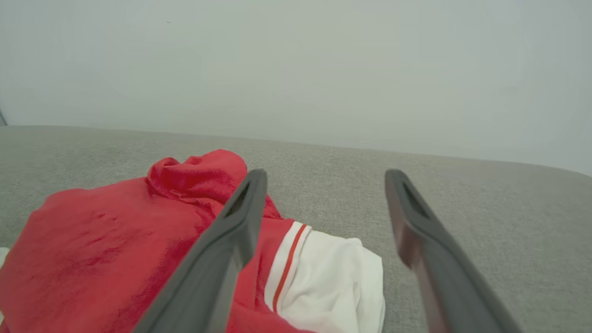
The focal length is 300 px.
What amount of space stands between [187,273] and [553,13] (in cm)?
63.7

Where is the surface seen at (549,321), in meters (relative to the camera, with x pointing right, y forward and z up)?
(0.186, 0.198, -0.114)

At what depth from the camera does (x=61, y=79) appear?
2.349 ft

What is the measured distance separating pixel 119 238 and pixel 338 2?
1.595 feet

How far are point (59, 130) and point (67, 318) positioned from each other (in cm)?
47.6

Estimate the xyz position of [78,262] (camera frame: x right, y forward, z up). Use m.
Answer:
(-0.140, 0.201, -0.062)

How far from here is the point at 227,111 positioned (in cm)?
65.5

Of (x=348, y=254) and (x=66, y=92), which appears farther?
(x=66, y=92)

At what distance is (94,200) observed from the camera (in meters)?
0.229

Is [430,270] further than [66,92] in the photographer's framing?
No

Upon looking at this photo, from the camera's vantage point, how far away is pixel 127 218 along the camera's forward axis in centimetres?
22.1

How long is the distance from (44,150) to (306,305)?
1.514 ft

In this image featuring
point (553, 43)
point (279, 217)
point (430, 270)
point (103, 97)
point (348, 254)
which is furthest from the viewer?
point (103, 97)

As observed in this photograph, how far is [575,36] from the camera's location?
0.440 metres

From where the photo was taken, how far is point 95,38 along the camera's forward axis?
0.645 m

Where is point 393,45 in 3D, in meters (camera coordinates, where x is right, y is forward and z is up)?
(0.175, 0.516, 0.217)

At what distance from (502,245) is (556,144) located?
1.400ft

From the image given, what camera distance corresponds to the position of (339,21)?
0.518 metres

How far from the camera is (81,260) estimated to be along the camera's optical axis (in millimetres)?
201

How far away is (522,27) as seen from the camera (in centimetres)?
45.4

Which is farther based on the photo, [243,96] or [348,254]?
[243,96]

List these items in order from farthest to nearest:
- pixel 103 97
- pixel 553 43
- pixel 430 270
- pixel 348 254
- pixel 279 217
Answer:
1. pixel 103 97
2. pixel 553 43
3. pixel 279 217
4. pixel 348 254
5. pixel 430 270

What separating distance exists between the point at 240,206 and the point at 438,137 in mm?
572
